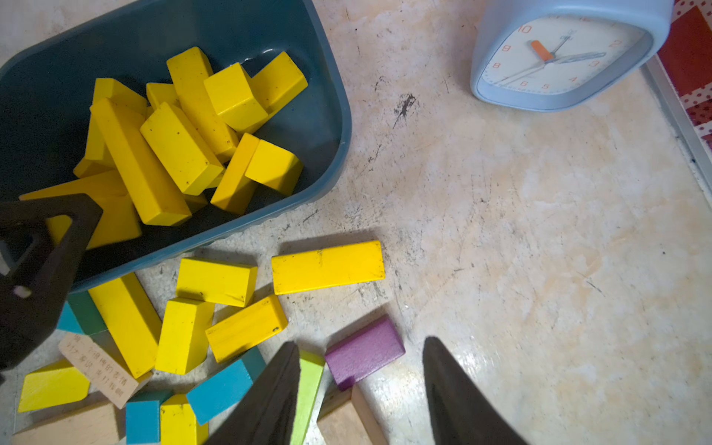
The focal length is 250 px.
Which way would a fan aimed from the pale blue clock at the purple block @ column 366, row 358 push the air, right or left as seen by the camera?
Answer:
left
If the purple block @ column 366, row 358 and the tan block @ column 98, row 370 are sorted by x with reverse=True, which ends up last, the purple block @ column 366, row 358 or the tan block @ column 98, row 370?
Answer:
the tan block
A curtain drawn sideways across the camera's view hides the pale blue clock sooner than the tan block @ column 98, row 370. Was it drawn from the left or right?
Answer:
right
